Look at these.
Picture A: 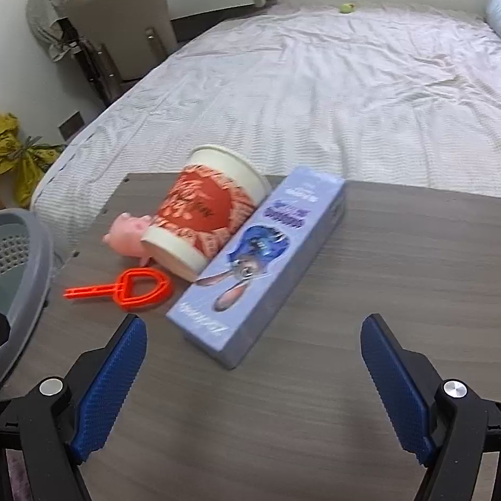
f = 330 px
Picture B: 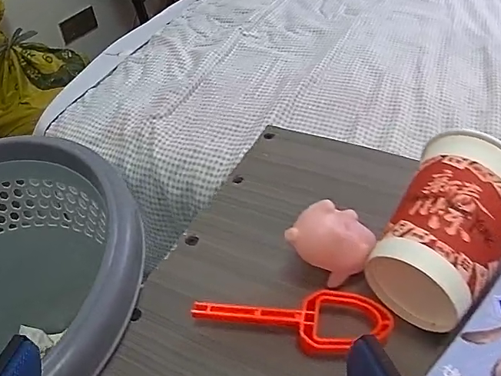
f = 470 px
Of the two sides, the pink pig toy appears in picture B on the right.
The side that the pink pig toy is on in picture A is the left.
